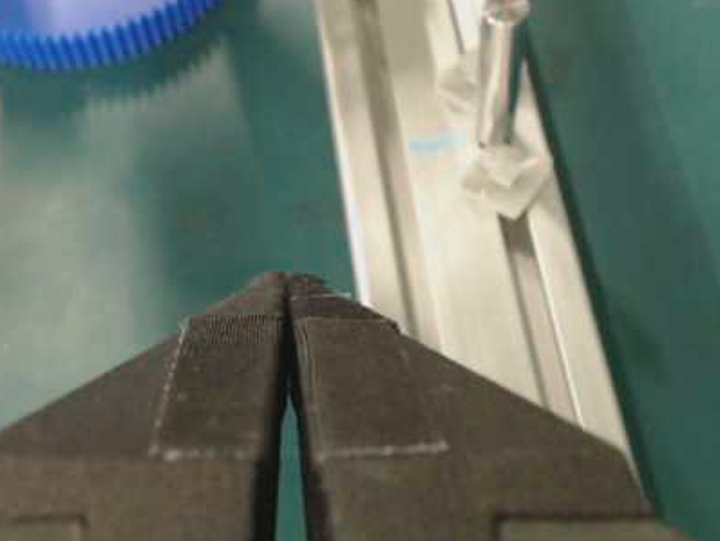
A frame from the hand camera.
Give the 3D distance separating the spot at pixel column 451, row 332 and the spot at pixel column 438, row 22. Give it in cm.
=> 10.8 cm
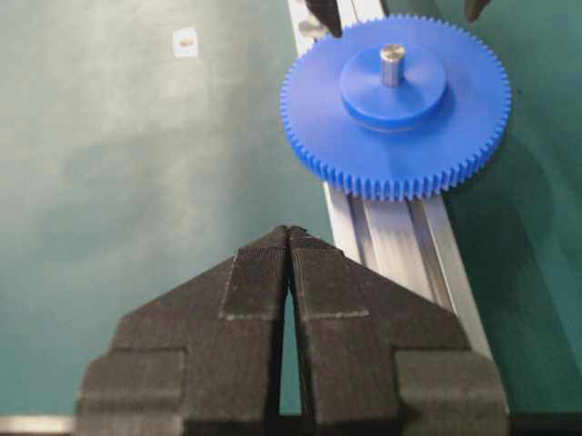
Give the 3D distance separating the spot at pixel column 441, row 319 and the spot at pixel column 163, row 386. Give it in cm.
=> 4.4 cm
